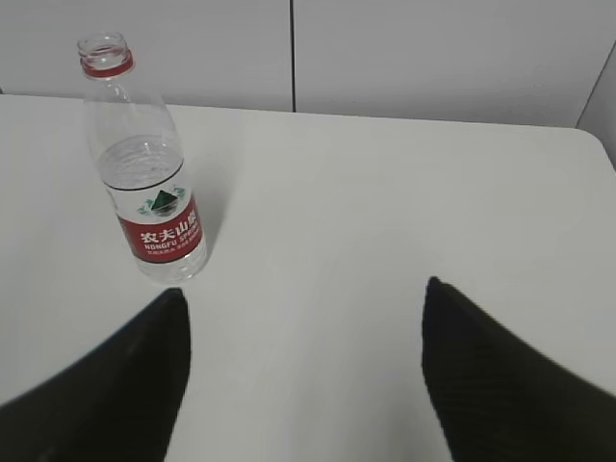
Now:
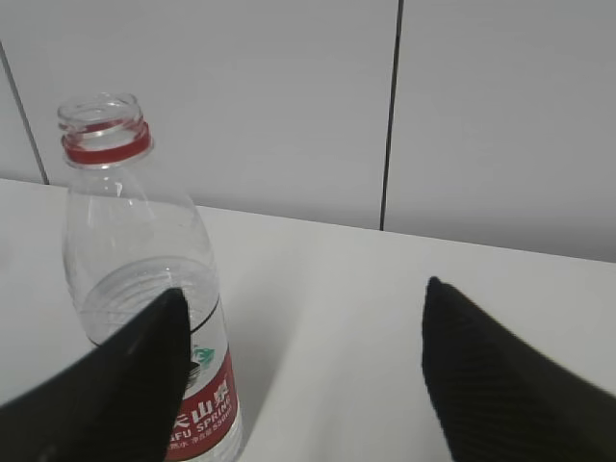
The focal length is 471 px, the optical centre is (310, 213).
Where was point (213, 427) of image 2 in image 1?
[189, 239]
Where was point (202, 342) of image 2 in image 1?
[176, 185]
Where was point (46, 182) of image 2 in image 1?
out of view
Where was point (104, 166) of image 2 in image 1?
[107, 79]
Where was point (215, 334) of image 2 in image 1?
[182, 182]
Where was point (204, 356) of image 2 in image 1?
[179, 193]
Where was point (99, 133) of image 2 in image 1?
[102, 57]
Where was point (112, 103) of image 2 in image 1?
[107, 37]
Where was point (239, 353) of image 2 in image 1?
[195, 206]
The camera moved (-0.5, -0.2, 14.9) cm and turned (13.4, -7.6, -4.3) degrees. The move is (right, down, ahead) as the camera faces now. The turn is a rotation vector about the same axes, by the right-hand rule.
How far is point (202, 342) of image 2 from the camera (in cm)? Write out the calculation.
Same point in image 1: (176, 185)
Lens distortion: small
With the camera's turn undone = (176, 185) rotated by (-13.4, 7.6, 4.3) degrees = (239, 288)
Parallax in y = 288 - 342 = -54 px
Pixels from centre = 288 - 213 = 75 px
Depth = (focal length * move down - pixels from centre * move ahead) / parallax = (471 * (-0.2) - 75 * 14.9) / (-54) = (-94.2 - 1117.5) / (-54) = -1211.7 / (-54) = 22.4 cm
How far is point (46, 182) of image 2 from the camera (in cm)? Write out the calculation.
Same point in image 1: out of view, so can't triangulate
Depth by eye ≈ 61.0 cm
